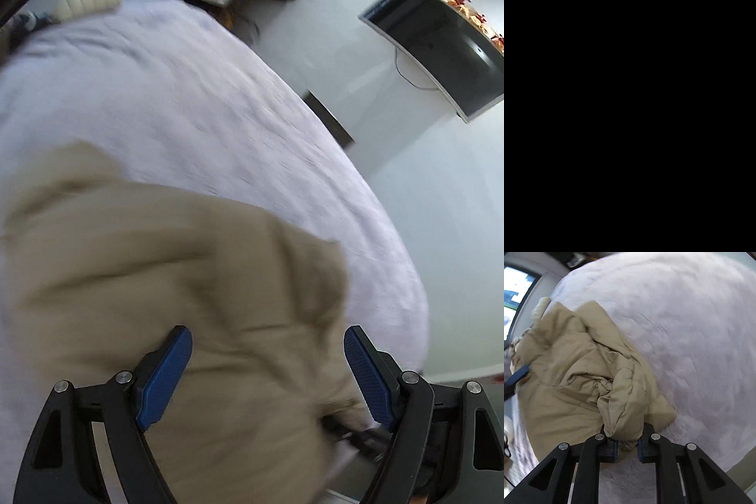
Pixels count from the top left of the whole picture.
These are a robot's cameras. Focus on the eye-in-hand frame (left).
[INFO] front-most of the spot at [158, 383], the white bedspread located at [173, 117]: the spot at [158, 383]
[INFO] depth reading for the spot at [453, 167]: 74.7 centimetres
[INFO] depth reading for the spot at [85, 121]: 28.9 centimetres
